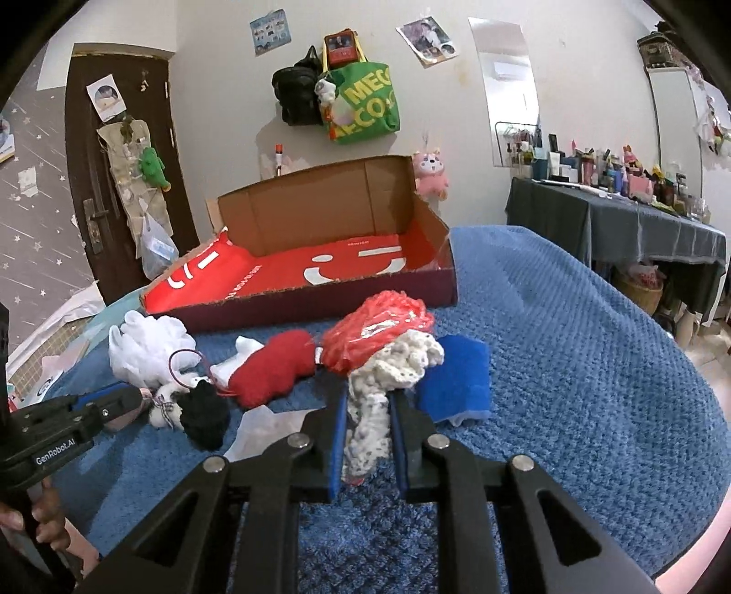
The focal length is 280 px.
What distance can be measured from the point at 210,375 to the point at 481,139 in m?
1.43

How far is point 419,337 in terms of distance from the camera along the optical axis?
0.12 metres

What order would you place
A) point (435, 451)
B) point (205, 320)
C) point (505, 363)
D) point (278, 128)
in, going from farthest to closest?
point (278, 128)
point (205, 320)
point (505, 363)
point (435, 451)

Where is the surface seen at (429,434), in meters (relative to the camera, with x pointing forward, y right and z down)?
(0.082, 0.020, 0.037)

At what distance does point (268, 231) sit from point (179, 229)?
50.74 inches

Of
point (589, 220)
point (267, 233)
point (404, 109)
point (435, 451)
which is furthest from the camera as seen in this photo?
point (404, 109)

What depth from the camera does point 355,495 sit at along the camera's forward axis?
116mm

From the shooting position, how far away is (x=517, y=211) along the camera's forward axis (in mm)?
1131

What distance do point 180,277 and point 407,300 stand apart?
0.34 meters

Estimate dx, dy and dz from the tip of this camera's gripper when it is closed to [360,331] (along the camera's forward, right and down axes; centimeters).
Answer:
(2.4, -0.4, -2.9)

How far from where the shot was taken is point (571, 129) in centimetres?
91.5

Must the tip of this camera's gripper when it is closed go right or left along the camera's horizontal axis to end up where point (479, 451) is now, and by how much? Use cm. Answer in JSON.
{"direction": "right", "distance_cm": 5.7}

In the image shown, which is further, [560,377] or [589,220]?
[589,220]

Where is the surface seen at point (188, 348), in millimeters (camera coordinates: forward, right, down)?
(206, -153, 27)

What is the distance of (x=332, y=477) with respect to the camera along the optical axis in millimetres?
66

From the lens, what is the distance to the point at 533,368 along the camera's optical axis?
16.5cm

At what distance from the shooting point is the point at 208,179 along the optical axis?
129.4 cm

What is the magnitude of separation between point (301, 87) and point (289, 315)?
1.15m

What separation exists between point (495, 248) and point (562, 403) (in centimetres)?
28.0

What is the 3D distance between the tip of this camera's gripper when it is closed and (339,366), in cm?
3.8

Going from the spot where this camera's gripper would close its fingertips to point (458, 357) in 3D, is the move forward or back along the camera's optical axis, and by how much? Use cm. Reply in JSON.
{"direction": "forward", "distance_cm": 4.4}

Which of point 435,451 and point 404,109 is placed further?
point 404,109

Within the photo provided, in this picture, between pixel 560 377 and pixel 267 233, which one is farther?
pixel 267 233

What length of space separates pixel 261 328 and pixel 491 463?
24.6cm

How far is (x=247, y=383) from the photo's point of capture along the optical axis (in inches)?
6.70

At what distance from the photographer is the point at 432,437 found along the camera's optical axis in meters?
0.08

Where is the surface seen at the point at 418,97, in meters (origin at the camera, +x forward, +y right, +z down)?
(0.995, 0.246, -1.025)
